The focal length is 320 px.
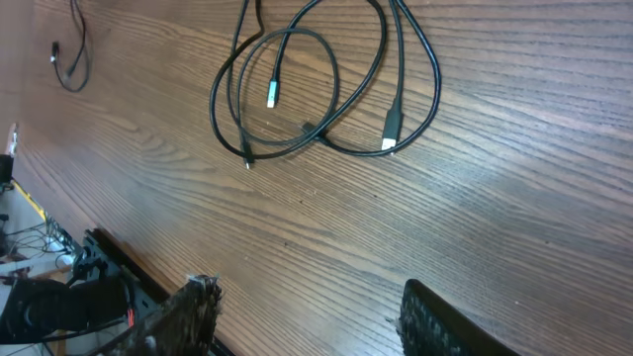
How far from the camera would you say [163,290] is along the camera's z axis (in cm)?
46.8

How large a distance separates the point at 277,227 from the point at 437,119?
0.201 metres

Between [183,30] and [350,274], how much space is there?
0.387 m

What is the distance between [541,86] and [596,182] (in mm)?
77

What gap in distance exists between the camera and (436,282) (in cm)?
27.5

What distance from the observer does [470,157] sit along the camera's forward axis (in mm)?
260

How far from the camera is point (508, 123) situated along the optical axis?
0.807 feet

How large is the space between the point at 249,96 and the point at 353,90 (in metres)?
0.133

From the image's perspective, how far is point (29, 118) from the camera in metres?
0.711

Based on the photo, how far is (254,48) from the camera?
37.2cm

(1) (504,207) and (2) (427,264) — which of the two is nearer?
(1) (504,207)

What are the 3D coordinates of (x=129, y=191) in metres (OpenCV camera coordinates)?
(-0.296, 0.024, 0.512)

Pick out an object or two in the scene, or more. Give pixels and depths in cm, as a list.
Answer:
- pale-tipped plug (272, 94): 35.5 cm
- silver-tipped plug (390, 129): 28.9 cm

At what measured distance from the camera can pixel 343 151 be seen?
1.037 ft

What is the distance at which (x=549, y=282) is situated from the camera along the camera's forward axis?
23.4cm

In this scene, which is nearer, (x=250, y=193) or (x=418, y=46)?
(x=418, y=46)

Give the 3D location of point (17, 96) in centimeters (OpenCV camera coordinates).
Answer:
(-68.7, -18.5, 73.8)

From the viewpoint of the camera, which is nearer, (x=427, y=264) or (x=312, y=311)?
(x=427, y=264)
